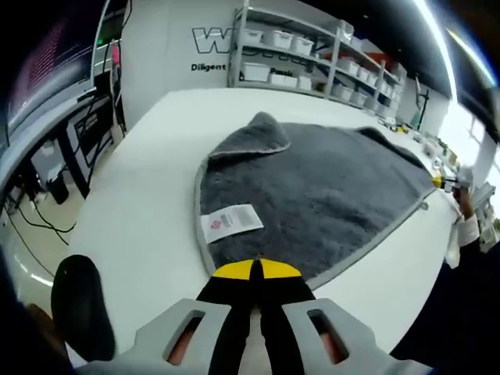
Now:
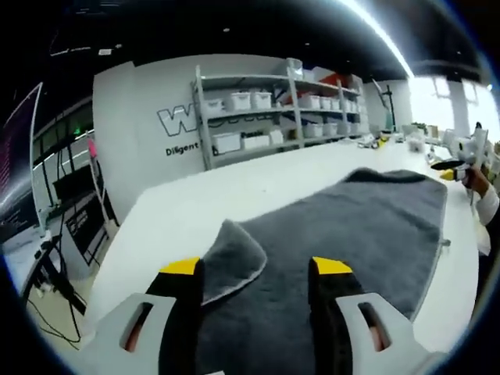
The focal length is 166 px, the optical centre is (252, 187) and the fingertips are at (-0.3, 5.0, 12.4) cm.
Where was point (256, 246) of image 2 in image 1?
[285, 133]
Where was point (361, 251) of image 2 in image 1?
[357, 169]
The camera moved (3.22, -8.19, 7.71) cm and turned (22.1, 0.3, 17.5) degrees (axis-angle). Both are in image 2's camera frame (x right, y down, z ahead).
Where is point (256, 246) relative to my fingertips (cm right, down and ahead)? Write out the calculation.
In image 1: (285, 133)
Lens distortion: too large to triangulate
Depth ≈ 23.9 cm
Right of the camera ≈ 0.6 cm
Down from the camera ≈ 8.9 cm
Offset = (right, down, depth) - fingertips = (0.6, 8.9, 23.9) - (-0.3, 5.0, 12.4) = (0.9, 3.9, 11.5) cm
Would the fingertips close on that exact spot? no
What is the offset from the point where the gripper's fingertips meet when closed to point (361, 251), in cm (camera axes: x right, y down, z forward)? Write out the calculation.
In image 1: (357, 169)
Lens distortion: too large to triangulate
Depth ≈ 18.8 cm
Right of the camera ≈ 15.5 cm
Down from the camera ≈ 9.1 cm
Offset = (right, down, depth) - fingertips = (15.5, 9.1, 18.8) - (-0.3, 5.0, 12.4) = (15.8, 4.1, 6.4) cm
Would the fingertips close on that exact spot? no
